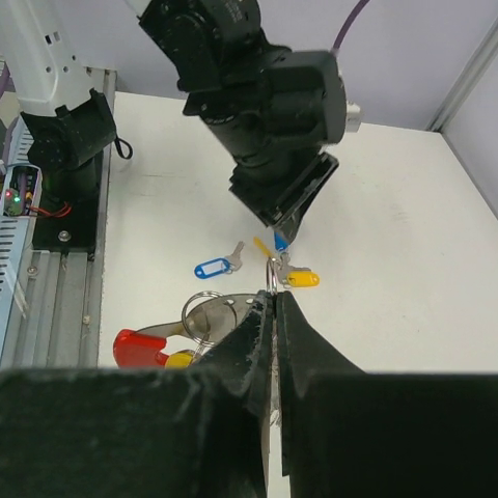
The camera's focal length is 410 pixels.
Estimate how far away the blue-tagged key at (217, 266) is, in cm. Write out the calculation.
True span ≈ 4.7 cm
Edges: (195, 273), (229, 263)
Apparent span = √((229 - 195)² + (273 - 263)²) = 35 px
Distance = focal length × true span / apparent span = 410 × 4.7 / 35 = 55.1 cm
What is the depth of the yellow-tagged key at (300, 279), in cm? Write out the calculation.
True span ≈ 4.5 cm
Edges: (287, 279), (319, 279)
Apparent span = 319 - 287 = 32 px
Distance = focal length × true span / apparent span = 410 × 4.5 / 32 = 57.7 cm
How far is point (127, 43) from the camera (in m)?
0.695
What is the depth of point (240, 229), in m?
0.584
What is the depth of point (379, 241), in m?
0.649
